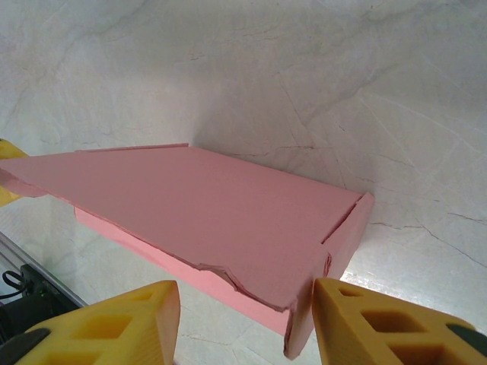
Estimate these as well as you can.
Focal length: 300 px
the paper box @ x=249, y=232 from fingertips, gripper axes (cm; positive means left and down and forward):
[-0.2, -0.7, 2.4]
